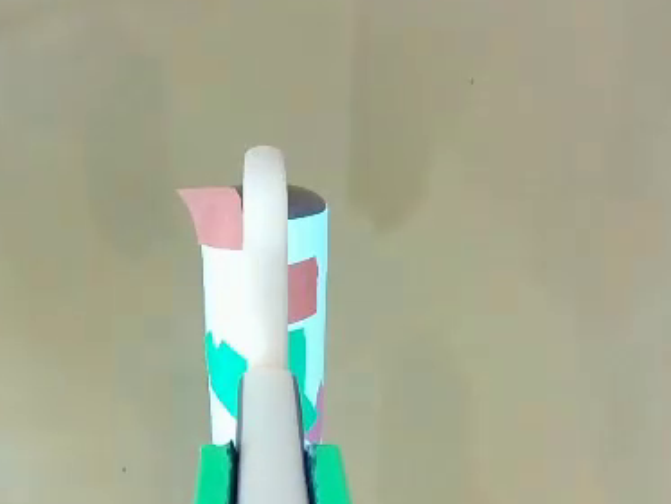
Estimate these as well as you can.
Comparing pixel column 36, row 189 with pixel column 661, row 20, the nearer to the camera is pixel column 661, row 20.
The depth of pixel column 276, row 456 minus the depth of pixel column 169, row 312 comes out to -28.9 cm.
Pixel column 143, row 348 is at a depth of 43.7 cm.
